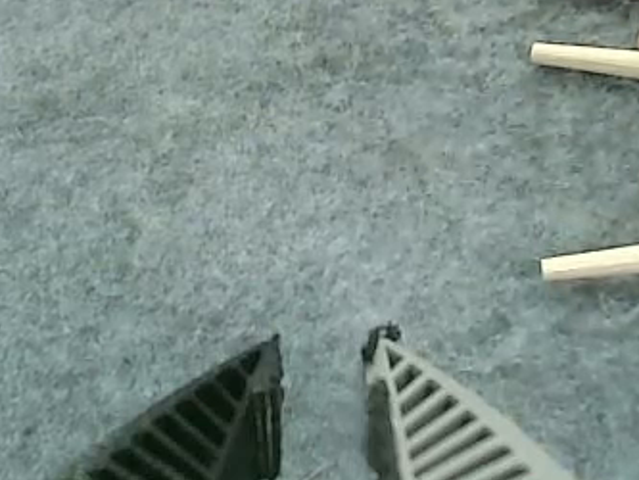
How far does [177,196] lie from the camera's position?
0.20m

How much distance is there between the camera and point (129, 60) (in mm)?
221

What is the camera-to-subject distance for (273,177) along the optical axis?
0.20 metres

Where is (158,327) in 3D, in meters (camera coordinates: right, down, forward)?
(-0.035, 0.019, 0.190)

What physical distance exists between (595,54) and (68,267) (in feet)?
0.41

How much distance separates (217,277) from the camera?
19.0 centimetres

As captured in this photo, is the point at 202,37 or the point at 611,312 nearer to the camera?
the point at 611,312

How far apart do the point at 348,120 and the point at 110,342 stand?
7.3 cm

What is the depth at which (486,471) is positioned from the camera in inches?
3.89

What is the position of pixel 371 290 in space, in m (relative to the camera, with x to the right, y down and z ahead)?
(0.011, 0.010, 0.178)

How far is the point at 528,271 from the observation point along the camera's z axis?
0.557ft

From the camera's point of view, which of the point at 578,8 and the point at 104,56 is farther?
the point at 104,56

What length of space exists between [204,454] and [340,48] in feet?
0.39

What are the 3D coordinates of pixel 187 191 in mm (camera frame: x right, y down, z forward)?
(-31, -11, 201)

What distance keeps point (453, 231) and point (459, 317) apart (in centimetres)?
1.8

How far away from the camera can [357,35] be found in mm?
202

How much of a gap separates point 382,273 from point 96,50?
10.3 cm

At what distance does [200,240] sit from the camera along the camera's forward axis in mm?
195

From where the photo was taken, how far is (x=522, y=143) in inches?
7.07

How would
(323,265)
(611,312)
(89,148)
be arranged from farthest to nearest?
(89,148) → (323,265) → (611,312)

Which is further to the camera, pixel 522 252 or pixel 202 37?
pixel 202 37

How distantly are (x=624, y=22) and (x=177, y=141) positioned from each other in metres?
0.10

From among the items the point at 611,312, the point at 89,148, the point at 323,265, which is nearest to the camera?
the point at 611,312
